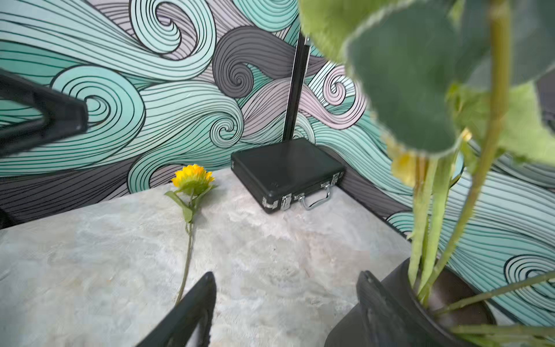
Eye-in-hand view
In terms of distance to the camera, which is greater: pixel (152, 206) or pixel (374, 316)? Answer in a sentence.
Answer:
Pixel (152, 206) sits farther back.
Quick one: pixel (286, 274) or pixel (261, 142), which is farther out from the camera? Answer in a sentence.
Answer:
Pixel (261, 142) is the farther one.
Would pixel (508, 301) be more than 83 centimetres from the camera in this shot? Return a boolean.
Answer:
False
From pixel (508, 301), how far is pixel (61, 151)? Use cm. Roughly is fine. Answer in a sentence.
Answer:
It comes to 98 centimetres.
which one closer to camera, pixel (61, 151) or pixel (513, 331)? Answer in a sentence.
Answer:
Pretty sure it's pixel (513, 331).
If you measured straight from pixel (513, 331) to pixel (374, 316) with a ruler, what would you get? Use cm. Roughly is fine. Tell me briefly.
Answer:
roughly 13 centimetres
